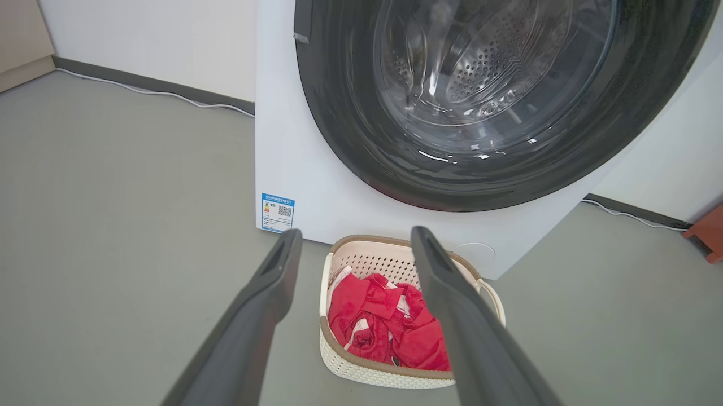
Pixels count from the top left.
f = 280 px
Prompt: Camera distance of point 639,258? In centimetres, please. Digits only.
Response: 104.5

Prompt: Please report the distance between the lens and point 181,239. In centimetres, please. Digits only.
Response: 60.0

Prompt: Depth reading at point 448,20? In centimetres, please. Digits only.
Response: 38.7

